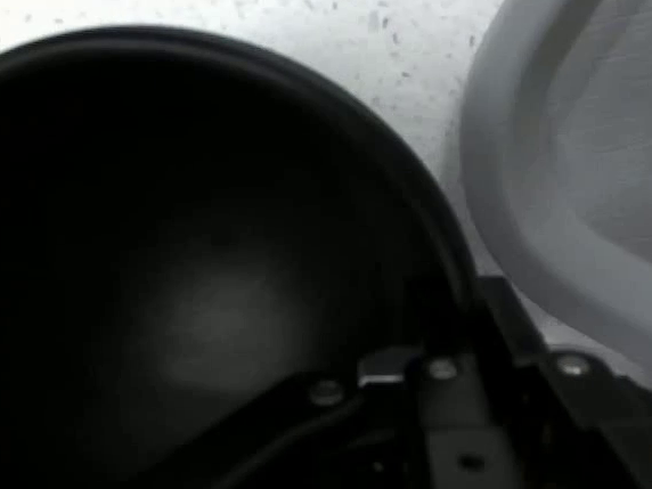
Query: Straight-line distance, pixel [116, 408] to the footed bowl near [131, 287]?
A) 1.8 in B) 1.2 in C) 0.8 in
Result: B)
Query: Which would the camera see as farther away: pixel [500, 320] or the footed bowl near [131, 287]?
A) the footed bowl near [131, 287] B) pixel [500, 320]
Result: A)
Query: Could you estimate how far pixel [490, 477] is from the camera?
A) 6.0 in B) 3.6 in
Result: B)
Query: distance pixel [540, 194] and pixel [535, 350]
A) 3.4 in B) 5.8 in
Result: A)
